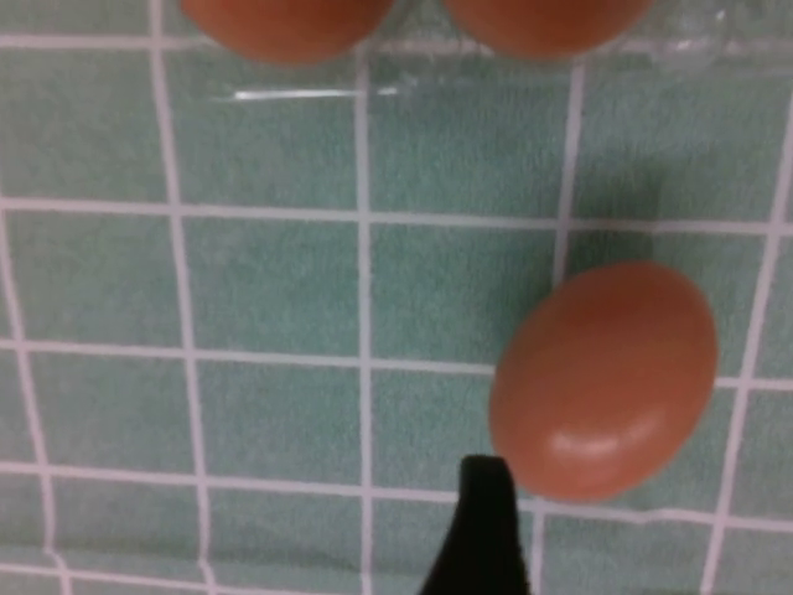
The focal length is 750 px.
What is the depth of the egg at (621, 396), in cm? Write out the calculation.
Actual size ≈ 4.6 cm
Endpoints: (528, 317), (681, 447)
Size in pixels = √((681 − 528)² + (447 − 317)²) = 201 px
Distance = focal length × actual size ÷ size in pixels = 750 × 4.6 ÷ 201 = 17.2 cm
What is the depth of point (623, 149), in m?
0.193
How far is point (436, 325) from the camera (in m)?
0.218
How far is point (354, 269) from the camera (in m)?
0.215
